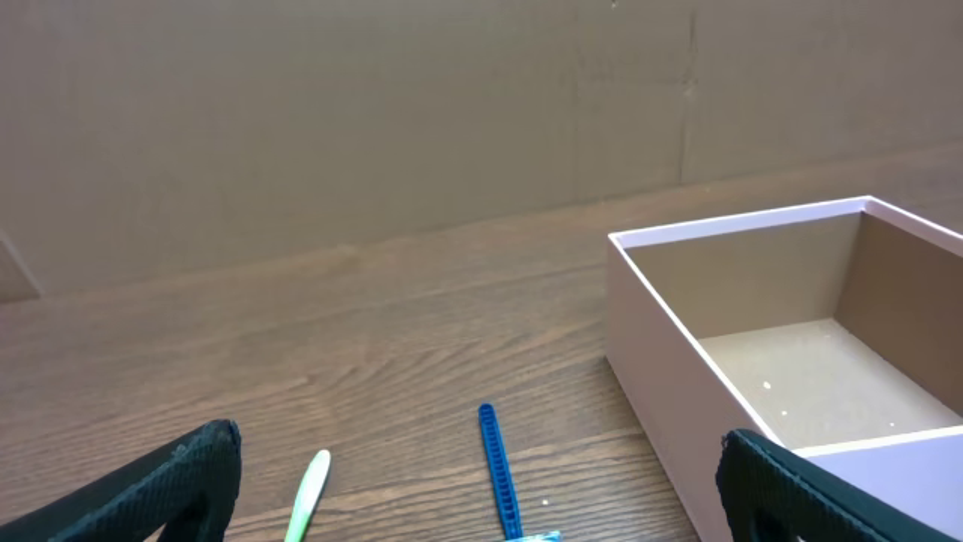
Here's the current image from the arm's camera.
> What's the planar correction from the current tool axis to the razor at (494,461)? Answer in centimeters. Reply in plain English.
Roughly 1cm right and 16cm down.
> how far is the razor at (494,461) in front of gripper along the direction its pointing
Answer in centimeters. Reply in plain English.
14cm forward.
